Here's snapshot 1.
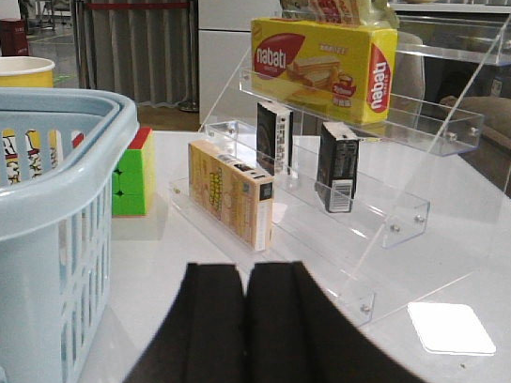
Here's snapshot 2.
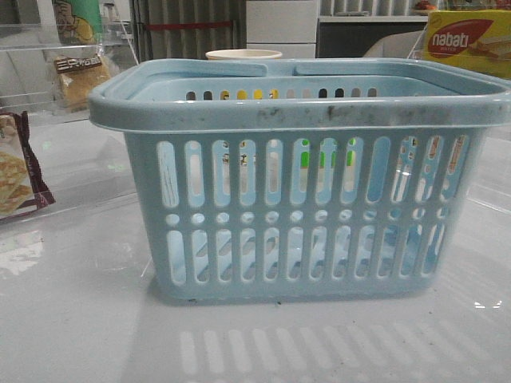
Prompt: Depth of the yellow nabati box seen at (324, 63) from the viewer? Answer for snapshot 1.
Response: 18.9 in.

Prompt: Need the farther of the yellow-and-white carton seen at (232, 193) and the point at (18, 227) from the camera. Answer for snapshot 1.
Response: The yellow-and-white carton seen at (232, 193).

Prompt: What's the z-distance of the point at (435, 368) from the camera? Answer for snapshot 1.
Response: 14.7 in.

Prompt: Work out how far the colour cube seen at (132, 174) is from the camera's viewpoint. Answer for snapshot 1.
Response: 21.7 in.

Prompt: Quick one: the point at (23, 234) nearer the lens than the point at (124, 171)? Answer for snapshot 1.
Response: Yes.

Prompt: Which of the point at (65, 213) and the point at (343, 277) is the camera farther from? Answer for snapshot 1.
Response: The point at (343, 277).

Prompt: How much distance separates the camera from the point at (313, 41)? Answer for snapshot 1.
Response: 19.1 in.

